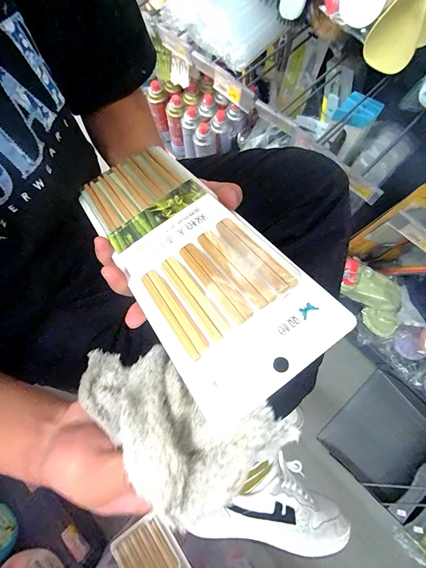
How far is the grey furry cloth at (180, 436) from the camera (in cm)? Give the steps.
Endpoints: (95, 349), (234, 497)
Actual span ~ 14.7 cm
Span in the image = sqrt((234 - 95)**2 + (497 - 349)**2) = 203 px
Focal length ~ 290 px
Distance from the camera = focal length * actual span / span in the image = 290 * 14.7 / 203 = 21.0 cm
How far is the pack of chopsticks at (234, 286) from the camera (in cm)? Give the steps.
Endpoints: (135, 156), (289, 381)
Actual span ~ 22.6 cm
Span in the image = sqrt((289 - 135)**2 + (381 - 156)**2) = 273 px
Distance from the camera = focal length * actual span / span in the image = 290 * 22.6 / 273 = 24.0 cm
